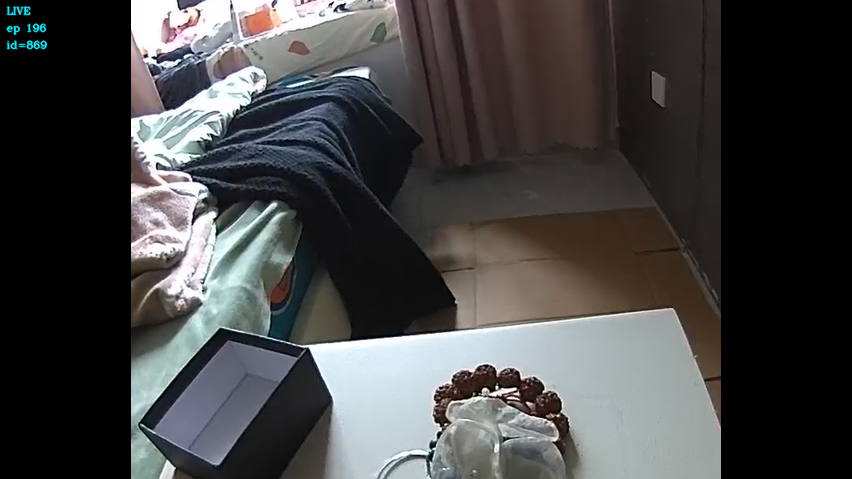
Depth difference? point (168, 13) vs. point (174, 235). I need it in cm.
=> Just about 158 cm.
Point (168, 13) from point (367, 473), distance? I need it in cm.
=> It's about 273 cm.
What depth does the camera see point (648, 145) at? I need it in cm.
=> Looks like 136 cm.
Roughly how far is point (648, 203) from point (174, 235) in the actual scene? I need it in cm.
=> Approximately 128 cm.
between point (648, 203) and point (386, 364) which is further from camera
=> I'd go with point (648, 203).
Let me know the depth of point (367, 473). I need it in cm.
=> Somewhere near 31 cm.
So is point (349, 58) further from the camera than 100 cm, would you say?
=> Yep.
